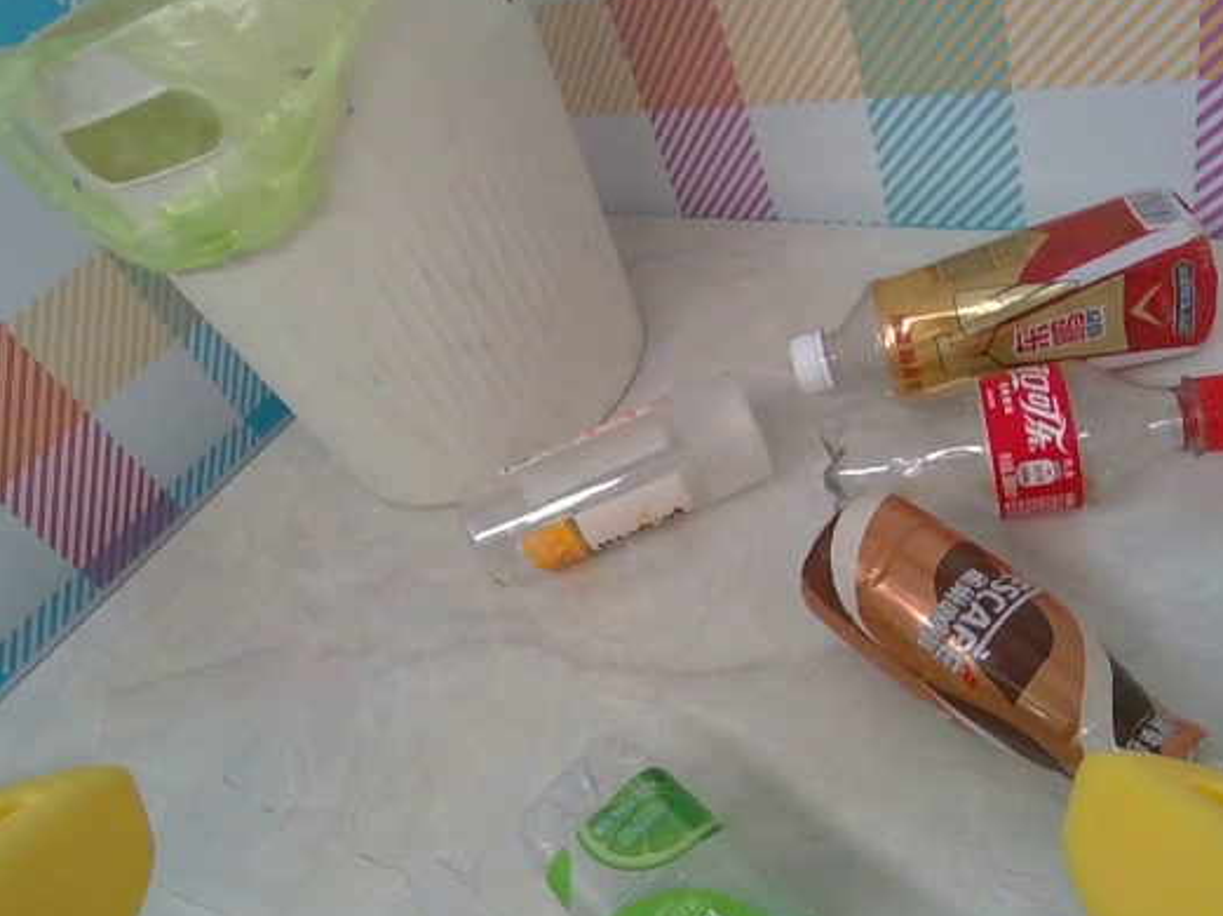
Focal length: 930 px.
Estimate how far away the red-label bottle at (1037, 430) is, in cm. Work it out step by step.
Real span ≈ 5.8 cm
Opposite edges: (1031, 368), (1047, 513)
Span in the image = sqrt((1047 - 1031)^2 + (513 - 368)^2) = 146 px
Depth = focal length * real span / span in the image = 930 * 5.8 / 146 = 36.9 cm
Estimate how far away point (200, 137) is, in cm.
38.7
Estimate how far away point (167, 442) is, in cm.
74.0
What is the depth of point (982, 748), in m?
0.334
